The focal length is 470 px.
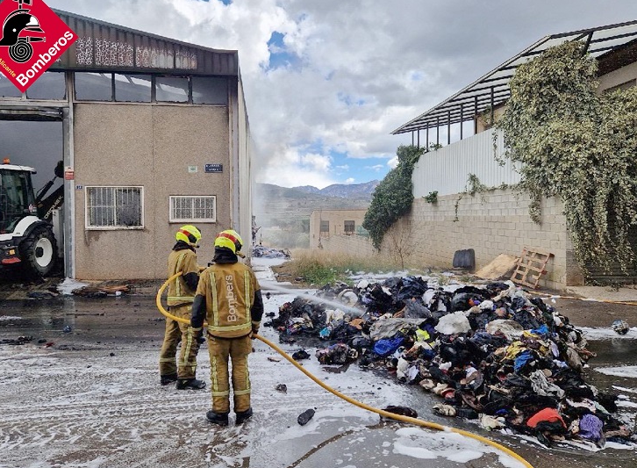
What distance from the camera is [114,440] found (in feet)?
13.1

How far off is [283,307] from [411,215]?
44.0ft

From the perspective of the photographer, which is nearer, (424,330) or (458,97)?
(424,330)

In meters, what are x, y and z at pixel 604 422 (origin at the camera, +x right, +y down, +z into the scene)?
(2.58, 1.71, 4.31)

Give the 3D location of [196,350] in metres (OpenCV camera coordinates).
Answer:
(-1.35, 1.29, 5.21)

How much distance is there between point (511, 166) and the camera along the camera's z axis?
1356 cm

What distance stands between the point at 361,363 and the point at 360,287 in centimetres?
352

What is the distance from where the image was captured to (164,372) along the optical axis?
17.7 feet

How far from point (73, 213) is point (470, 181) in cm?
1231

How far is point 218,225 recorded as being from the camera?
13746 millimetres

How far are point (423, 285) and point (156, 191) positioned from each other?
27.4 ft

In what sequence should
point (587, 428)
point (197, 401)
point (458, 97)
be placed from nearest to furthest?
point (587, 428) → point (197, 401) → point (458, 97)

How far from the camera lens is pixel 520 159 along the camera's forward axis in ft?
42.4

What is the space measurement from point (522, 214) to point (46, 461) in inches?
494

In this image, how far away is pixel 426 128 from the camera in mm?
21472

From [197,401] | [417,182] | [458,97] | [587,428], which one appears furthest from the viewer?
[417,182]

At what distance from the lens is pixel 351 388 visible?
5313mm

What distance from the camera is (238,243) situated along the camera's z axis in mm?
4532

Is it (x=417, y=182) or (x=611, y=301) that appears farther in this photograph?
(x=417, y=182)

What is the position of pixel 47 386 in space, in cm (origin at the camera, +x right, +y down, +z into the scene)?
(-305, 172, 530)

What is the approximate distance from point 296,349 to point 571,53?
1108 centimetres

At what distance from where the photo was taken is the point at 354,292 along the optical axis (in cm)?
949

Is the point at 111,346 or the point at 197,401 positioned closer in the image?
the point at 197,401
